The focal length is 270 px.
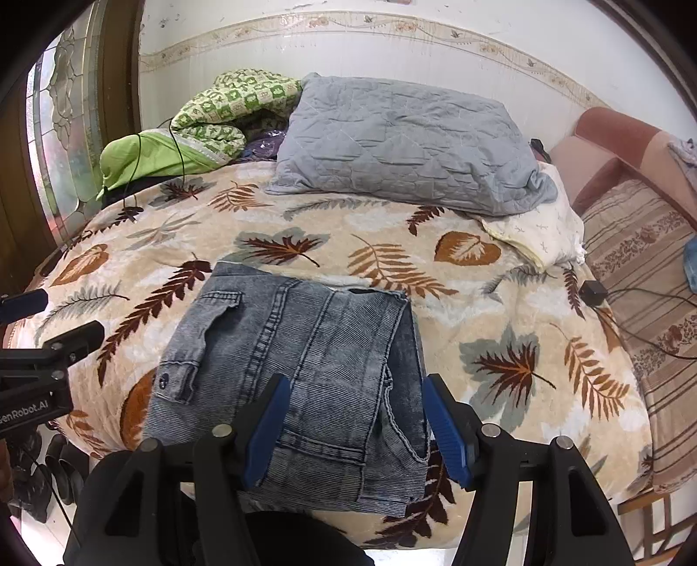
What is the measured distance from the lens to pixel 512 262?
1.446ft

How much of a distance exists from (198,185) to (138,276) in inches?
14.38

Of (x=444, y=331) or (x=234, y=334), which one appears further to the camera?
(x=444, y=331)

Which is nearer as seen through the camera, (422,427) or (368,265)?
(422,427)

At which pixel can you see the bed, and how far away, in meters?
[501,314], 0.305 meters

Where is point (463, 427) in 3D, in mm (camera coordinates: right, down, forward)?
(37, 40, 77)

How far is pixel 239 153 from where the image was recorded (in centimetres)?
60.6

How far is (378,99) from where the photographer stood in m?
0.505

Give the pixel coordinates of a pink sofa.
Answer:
(610, 144)

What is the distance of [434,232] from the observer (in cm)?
48.0

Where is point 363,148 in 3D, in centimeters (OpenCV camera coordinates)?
(2.1, -32.8, 48.2)

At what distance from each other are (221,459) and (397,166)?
55.1cm

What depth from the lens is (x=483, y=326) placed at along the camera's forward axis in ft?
0.960

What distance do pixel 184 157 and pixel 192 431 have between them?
64.3 cm

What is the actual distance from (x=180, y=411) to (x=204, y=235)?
337 millimetres

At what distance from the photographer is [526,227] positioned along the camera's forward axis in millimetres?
456

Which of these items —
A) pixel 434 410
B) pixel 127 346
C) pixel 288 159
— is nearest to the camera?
pixel 434 410

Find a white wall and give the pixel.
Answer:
(436, 70)

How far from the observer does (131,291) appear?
28.3cm

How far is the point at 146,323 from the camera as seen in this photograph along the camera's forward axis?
0.255 metres
